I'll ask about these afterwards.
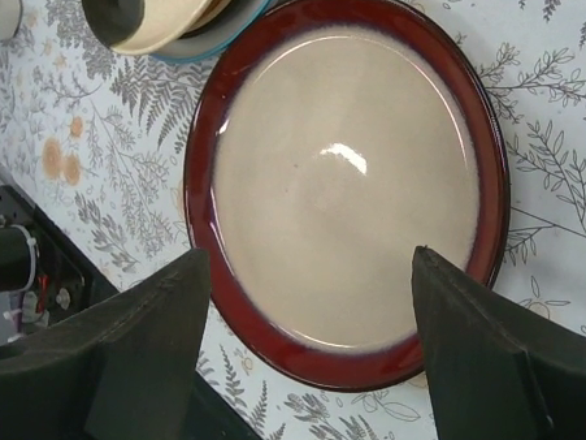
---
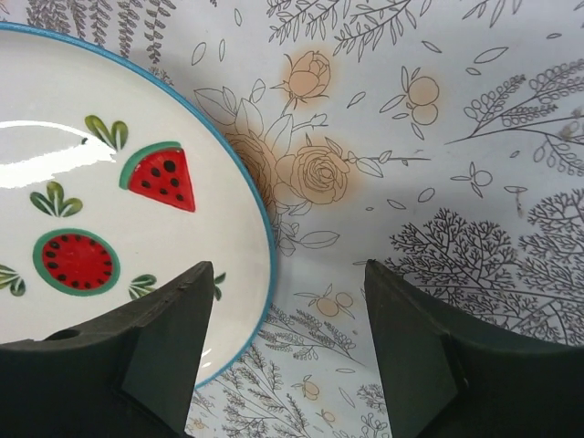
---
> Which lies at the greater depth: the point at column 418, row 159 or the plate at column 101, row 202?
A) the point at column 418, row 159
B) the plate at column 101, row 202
B
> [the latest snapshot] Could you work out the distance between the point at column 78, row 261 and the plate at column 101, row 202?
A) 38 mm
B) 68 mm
A
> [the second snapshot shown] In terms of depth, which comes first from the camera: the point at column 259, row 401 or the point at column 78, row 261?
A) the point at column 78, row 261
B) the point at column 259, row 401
A
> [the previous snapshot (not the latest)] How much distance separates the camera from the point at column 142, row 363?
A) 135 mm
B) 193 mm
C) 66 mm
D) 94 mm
D
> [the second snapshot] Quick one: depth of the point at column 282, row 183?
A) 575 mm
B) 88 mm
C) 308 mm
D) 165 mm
D
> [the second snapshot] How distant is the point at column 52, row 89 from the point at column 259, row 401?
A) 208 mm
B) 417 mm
A
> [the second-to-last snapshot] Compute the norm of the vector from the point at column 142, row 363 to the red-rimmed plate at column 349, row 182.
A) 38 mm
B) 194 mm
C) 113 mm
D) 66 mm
B
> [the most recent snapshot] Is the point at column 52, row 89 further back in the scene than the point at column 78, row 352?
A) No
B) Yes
B
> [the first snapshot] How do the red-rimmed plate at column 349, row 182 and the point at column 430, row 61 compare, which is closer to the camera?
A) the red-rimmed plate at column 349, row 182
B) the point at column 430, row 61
B
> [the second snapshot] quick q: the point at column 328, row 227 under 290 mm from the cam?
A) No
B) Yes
B
